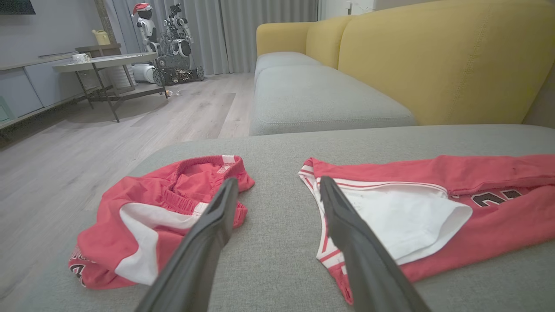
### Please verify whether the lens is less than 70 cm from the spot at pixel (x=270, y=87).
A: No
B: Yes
A: No

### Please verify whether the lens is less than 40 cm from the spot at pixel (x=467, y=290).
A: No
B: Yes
B: Yes

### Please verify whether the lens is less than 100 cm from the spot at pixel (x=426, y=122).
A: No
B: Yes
B: Yes

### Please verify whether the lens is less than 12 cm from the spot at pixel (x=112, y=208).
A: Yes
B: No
B: No

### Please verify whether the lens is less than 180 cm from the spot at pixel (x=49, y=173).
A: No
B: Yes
B: Yes

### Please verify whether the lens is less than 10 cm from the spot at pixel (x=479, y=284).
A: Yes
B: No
B: No

